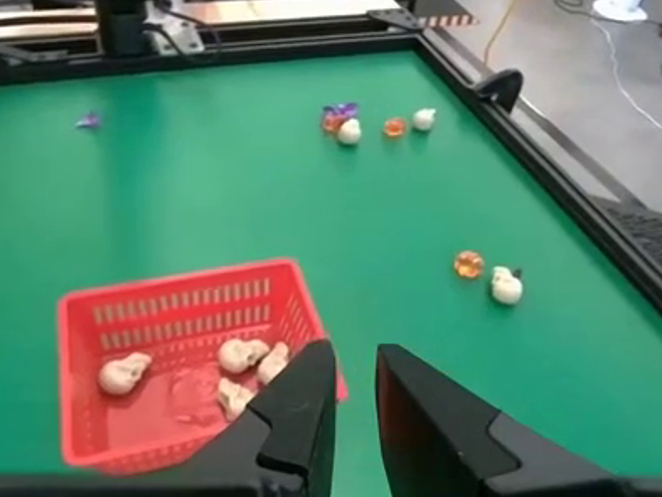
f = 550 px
How far into the scene is point column 485, row 5, counting from the camera?

3.203 m

From the camera, how far is point column 632, row 211?

0.988 m

Looking at this photo, what's the depth of point column 253, row 133?

0.571 m

Camera-to-point column 71, row 288 range?

0.401 m

How big is the depth gap between point column 590, row 42 and point column 31, row 324?

2.625 m

